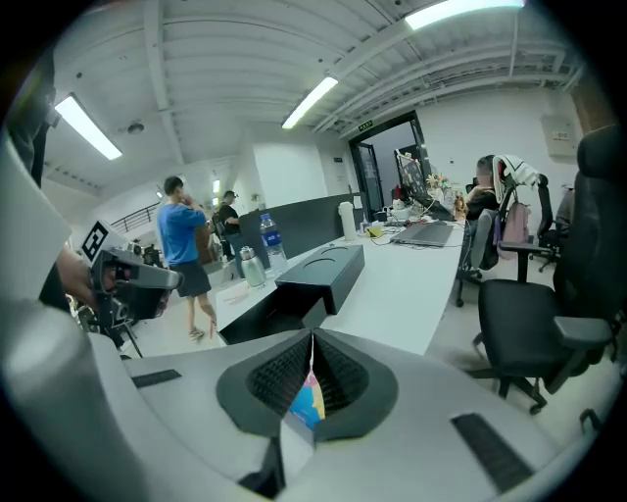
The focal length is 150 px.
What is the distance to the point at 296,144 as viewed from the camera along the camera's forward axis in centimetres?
243.1

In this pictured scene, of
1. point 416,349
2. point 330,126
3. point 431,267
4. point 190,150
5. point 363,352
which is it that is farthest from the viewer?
point 330,126

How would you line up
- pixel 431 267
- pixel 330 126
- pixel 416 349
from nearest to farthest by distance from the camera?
pixel 416 349, pixel 431 267, pixel 330 126

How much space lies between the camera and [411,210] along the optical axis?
103.8cm

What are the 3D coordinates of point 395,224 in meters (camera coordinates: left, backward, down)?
(-0.536, -0.866, -0.205)

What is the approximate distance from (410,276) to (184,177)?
4.192 metres

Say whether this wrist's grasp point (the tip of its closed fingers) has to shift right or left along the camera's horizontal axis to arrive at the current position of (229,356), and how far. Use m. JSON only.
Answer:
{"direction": "left", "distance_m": 0.036}

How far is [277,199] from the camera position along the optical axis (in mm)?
2414

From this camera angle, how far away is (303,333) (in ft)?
0.320

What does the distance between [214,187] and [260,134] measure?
1.762 metres

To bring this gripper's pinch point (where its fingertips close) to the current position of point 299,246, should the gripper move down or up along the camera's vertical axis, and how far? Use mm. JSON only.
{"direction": "up", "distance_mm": 96}

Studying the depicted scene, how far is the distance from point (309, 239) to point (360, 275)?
363 mm

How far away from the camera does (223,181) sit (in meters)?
3.040

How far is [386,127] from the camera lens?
2.427 m

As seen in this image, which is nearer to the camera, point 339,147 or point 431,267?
point 431,267

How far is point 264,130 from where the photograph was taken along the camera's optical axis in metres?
2.075

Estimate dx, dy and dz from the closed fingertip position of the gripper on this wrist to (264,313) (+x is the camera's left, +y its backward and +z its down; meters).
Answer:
(0.097, -0.193, 0.071)

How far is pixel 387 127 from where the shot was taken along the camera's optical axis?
2412mm

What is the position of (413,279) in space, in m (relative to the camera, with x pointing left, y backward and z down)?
(-0.246, -0.313, 0.058)

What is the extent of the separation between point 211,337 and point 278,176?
2586mm

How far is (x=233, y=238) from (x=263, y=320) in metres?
2.604

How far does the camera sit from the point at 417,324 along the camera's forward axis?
20.0cm

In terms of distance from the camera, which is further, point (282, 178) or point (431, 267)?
point (282, 178)

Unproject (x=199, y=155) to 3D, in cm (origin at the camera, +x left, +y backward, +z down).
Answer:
(228.8, -222.3, -204.2)

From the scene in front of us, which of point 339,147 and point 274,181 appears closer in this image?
point 274,181

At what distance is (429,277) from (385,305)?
15.0 centimetres

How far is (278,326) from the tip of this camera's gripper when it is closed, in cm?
20.4
